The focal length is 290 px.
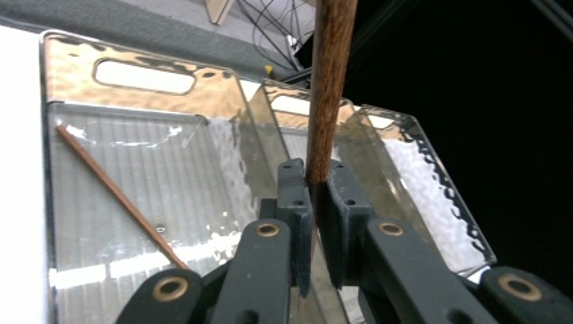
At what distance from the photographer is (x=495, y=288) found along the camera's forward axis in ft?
0.173

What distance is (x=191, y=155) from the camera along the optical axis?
0.308 m

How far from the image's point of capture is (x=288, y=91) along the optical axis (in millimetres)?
353

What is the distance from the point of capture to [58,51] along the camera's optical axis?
0.227 metres

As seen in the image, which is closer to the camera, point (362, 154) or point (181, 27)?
point (362, 154)

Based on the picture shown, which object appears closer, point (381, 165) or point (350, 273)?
point (350, 273)

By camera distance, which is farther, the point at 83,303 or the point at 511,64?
the point at 511,64

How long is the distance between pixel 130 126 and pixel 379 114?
35.6 cm

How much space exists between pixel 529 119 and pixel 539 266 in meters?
0.497

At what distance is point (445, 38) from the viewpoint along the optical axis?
1.183 m

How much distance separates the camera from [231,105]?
30.6 cm

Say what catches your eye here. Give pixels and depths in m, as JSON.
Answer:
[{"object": "brown wooden chopstick", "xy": [330, 81], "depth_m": 0.071}]

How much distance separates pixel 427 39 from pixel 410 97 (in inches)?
9.72

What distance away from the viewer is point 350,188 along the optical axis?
0.089 m

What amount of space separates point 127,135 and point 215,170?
9.0 centimetres

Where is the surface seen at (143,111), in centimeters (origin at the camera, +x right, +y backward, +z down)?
(-14.7, -30.1, -5.3)

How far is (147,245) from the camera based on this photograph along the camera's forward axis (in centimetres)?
23.7

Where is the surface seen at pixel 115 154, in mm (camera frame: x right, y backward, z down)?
(-153, -261, -7)
